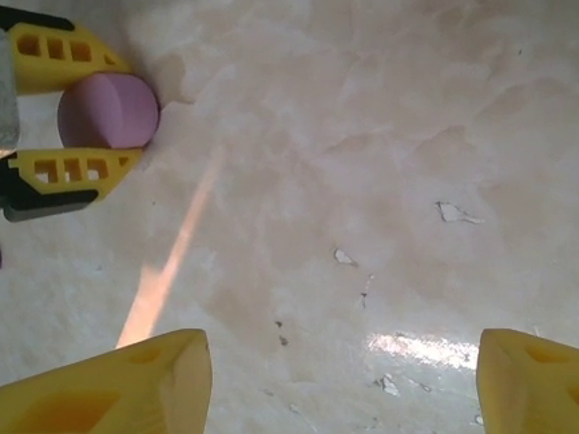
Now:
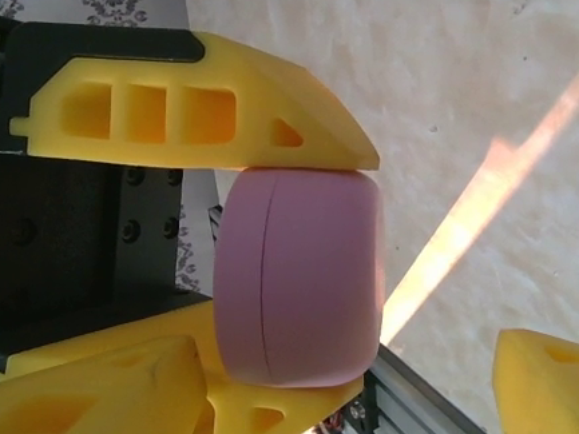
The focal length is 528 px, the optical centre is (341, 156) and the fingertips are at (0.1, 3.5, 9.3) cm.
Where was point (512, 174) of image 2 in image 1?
[158, 298]
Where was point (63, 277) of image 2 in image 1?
out of view
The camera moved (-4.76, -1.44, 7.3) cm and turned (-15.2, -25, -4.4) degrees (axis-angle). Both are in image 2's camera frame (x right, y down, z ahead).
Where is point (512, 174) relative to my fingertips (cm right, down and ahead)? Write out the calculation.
Match in image 1: (158, 298)
Lens distortion: small
Corrected for the turn = (158, 298) rotated by (15.2, 25, 4.4) degrees = (394, 145)
Parallax in x = 394 − 512 = -118 px
Pixels from centre = 394 − 341 = 53 px
Depth = (focal length × move right − pixels from centre × move ahead) ÷ parallax = (528 × (-4.76) − 53 × 7.3) ÷ (-118) = (-2513.28 − 386.9) ÷ (-118) = -2900.18 ÷ (-118) = 24.6 cm
Right of the camera = (x − centre x) × depth ÷ focal length = (512 − 341) × 24.6 ÷ 528 = 8.0 cm
Down from the camera = (y − centre y) × depth ÷ focal length = (174 − 156) × 24.6 ÷ 528 = 0.8 cm
From the fingertips = (right, down, depth) − fingertips = (8.0, 0.8, 24.6) − (0.1, 3.5, 9.3) = (7.9, -2.7, 15.3) cm
If I closed now, would that point be between the fingertips? no
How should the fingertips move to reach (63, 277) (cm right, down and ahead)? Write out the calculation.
Match in image 1: out of view, so can't triangulate
Depth ≈ 12.6 cm
Right of the camera = (x − centre x) × depth ÷ focal length = (63 − 341) × 12.6 ÷ 528 = -6.6 cm
Down from the camera = (y − centre y) × depth ÷ focal length = (277 − 156) × 12.6 ÷ 528 = 2.9 cm
From the fingertips = (right, down, depth) − fingertips = (-6.6, 2.9, 12.6) − (0.1, 3.5, 9.3) = (-6.7, -0.6, 3.3) cm
If I closed now, would that point be between the fingertips? no
